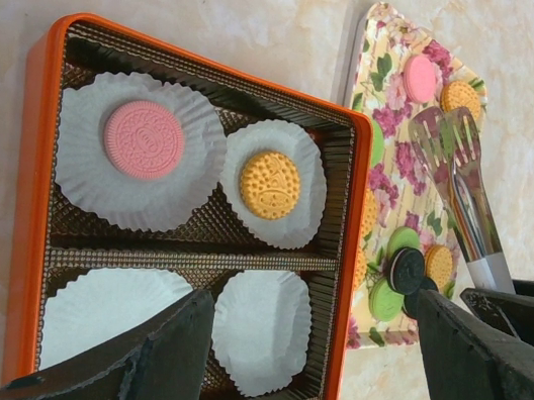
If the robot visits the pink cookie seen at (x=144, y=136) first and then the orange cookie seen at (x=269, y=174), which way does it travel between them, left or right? right
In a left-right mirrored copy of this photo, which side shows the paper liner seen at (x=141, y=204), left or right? right
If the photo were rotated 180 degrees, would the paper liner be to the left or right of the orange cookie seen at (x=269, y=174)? right
